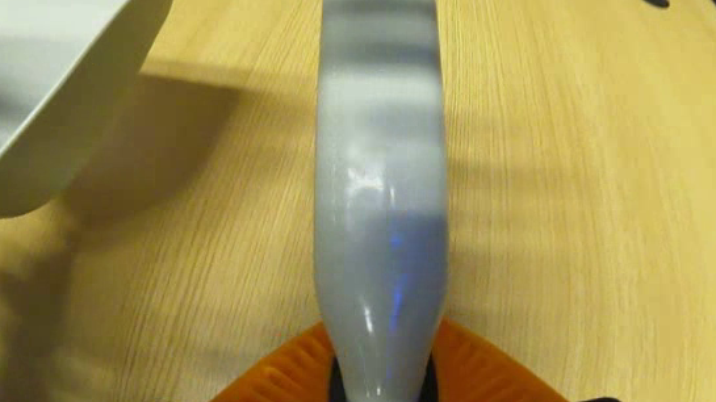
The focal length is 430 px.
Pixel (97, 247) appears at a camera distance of 18.8 cm.
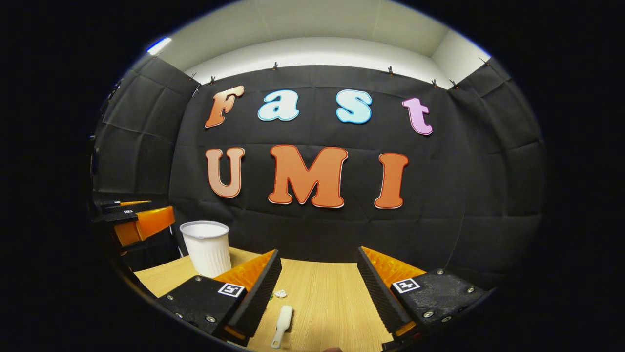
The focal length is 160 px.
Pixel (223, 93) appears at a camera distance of 55.2 cm.
